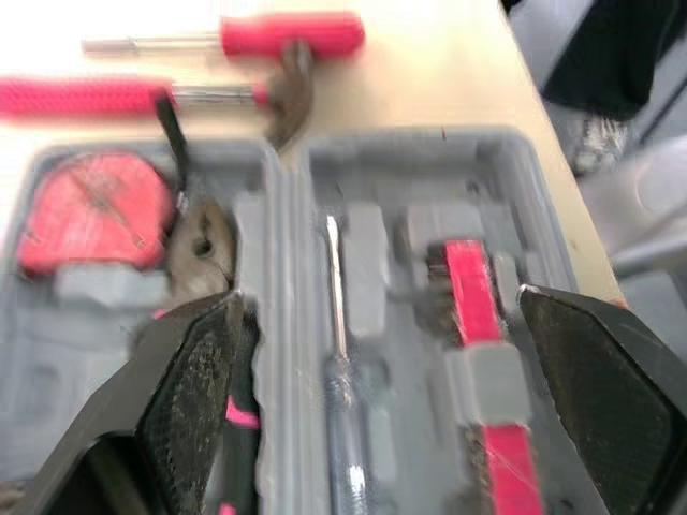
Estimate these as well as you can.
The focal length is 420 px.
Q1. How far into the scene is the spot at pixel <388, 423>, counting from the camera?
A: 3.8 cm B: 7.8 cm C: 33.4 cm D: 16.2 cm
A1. D

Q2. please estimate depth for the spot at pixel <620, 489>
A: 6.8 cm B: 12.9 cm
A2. A

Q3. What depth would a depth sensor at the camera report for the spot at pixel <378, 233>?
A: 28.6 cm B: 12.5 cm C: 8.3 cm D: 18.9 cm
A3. D

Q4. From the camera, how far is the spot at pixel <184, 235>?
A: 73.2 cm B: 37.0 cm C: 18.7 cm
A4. C

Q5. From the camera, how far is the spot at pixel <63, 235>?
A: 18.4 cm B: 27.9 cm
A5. A

